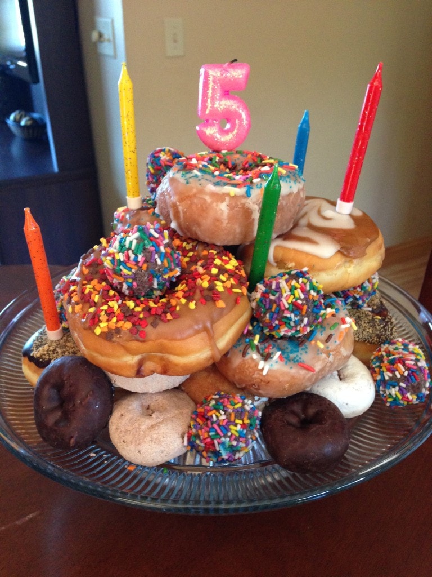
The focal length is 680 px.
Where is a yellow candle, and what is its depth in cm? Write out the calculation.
Position in the image: (129, 137)
Endpoints: (123, 62), (134, 207)
Size in pixels = √((134 − 123)² + (207 − 62)²) = 145 px
Actual size ≈ 8.1 cm
Distance from the camera = focal length × actual size / size in pixels = 680 × 8.1 / 145 = 38.0 cm
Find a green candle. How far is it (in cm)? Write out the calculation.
Position in the image: (265, 229)
Endpoints: (251, 291), (277, 164)
Size in pixels = √((277 − 251)² + (291 − 164)²) = 130 px
Actual size ≈ 6.6 cm
Distance from the camera = focal length × actual size / size in pixels = 680 × 6.6 / 130 = 34.5 cm
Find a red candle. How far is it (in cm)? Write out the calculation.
Position in the image: (360, 143)
Endpoints: (342, 213), (381, 62)
Size in pixels = √((381 − 342)² + (213 − 62)²) = 156 px
Actual size ≈ 8.8 cm
Distance from the camera = focal length × actual size / size in pixels = 680 × 8.8 / 156 = 38.4 cm
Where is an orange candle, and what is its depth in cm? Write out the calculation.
Position in the image: (43, 276)
Endpoints: (26, 208), (56, 340)
Size in pixels = √((56 − 26)² + (340 − 208)²) = 135 px
Actual size ≈ 7.2 cm
Distance from the camera = focal length × actual size / size in pixels = 680 × 7.2 / 135 = 36.3 cm
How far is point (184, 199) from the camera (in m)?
0.364
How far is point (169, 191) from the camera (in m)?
0.373
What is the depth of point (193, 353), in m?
0.340
